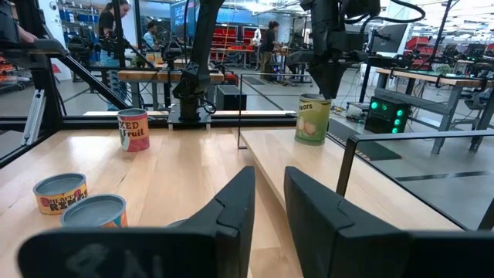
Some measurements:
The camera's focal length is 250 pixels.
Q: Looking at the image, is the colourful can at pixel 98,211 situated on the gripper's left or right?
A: left
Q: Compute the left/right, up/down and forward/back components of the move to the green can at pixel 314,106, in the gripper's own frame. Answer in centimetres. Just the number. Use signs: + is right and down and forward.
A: (13.1, 6.5, 41.5)
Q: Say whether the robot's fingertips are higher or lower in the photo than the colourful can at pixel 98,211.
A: Higher.
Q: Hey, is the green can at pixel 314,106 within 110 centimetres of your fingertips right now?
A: Yep.
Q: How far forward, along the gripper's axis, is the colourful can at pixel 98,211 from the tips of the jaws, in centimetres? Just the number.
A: 14.3
